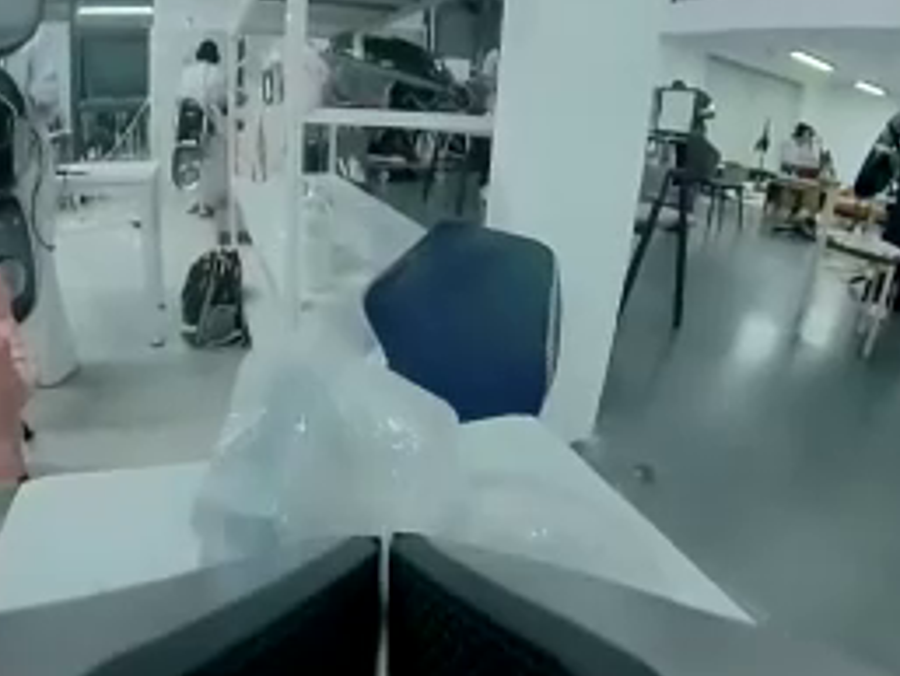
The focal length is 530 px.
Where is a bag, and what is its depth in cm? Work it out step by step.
Pixel: (218, 278)
Edges: (217, 250), (217, 345)
Apparent span = 345 - 250 = 95 px
Real span ≈ 43.0 cm
Depth = focal length * real span / apparent span = 530 * 43.0 / 95 = 239.9 cm
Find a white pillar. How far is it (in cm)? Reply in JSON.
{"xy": [583, 19], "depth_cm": 97.1}
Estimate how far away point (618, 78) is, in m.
1.014
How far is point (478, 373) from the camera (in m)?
0.949
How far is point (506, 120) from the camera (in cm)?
113.3
